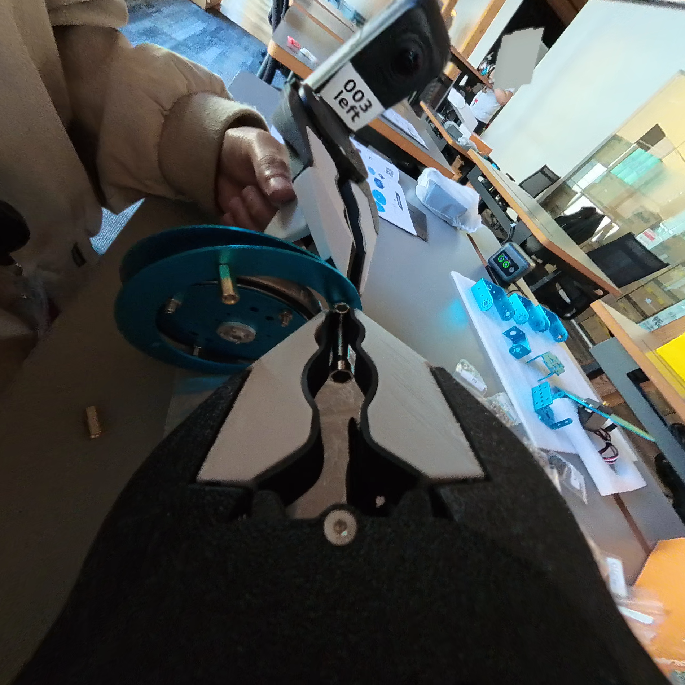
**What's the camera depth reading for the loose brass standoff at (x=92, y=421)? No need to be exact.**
About 15cm.

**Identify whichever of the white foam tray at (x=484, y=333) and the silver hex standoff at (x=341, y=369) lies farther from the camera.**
The white foam tray.

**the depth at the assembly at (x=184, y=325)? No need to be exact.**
About 15cm.

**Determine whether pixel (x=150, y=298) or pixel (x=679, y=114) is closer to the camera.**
Pixel (x=150, y=298).

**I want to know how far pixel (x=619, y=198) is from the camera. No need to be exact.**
About 381cm.

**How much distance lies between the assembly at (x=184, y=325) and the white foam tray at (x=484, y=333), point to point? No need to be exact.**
About 42cm.

